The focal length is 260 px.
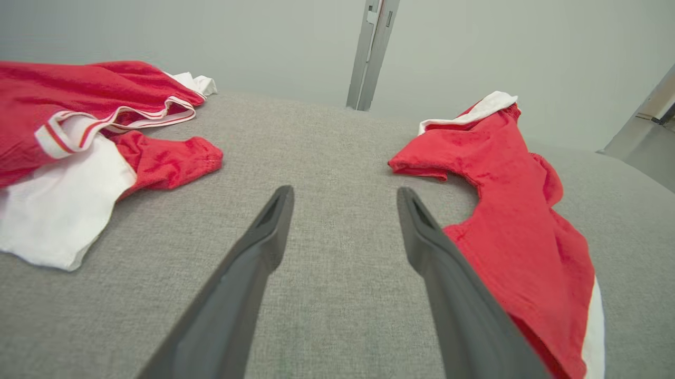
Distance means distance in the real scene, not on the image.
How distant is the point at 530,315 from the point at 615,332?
10.6 centimetres

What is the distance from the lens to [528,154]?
29.1 cm

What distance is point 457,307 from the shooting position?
6.3cm

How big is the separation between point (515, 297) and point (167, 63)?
2.789ft

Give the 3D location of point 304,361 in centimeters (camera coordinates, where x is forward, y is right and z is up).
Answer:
(14.8, -1.9, -10.6)

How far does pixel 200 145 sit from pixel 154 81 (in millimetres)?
146

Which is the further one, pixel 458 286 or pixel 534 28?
pixel 534 28

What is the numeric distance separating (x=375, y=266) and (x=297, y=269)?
0.060m

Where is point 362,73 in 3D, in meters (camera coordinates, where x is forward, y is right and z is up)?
(0.716, 0.070, 0.301)

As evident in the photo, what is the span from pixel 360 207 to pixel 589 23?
0.914 meters

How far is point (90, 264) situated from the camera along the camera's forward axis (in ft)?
0.535

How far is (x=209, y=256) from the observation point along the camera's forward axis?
18.1cm

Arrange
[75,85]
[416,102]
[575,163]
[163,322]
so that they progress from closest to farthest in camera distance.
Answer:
[163,322] < [75,85] < [575,163] < [416,102]

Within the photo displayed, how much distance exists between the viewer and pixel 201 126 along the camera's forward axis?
306 mm

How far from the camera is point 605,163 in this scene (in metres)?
0.474

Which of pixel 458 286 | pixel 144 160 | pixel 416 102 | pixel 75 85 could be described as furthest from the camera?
pixel 416 102

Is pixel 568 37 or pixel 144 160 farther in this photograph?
pixel 568 37

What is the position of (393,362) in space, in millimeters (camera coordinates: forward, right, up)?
(155, 35, -112)

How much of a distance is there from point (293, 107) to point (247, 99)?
7.3 cm

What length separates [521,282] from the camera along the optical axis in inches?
7.29

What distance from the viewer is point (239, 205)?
0.219m

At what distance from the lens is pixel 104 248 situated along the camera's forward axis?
0.565 feet

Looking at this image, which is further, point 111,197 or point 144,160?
point 144,160
